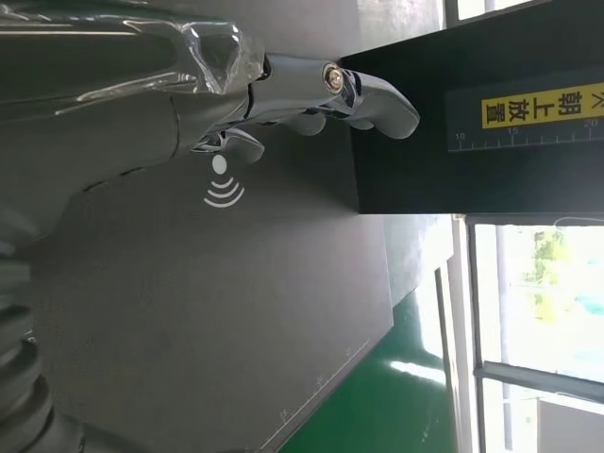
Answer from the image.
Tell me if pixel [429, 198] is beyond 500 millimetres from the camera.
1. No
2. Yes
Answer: 1
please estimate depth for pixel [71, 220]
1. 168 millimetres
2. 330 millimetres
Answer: 1
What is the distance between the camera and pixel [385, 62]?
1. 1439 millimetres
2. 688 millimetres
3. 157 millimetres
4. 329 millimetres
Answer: 4
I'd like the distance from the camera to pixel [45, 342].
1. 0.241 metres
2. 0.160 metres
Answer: 2
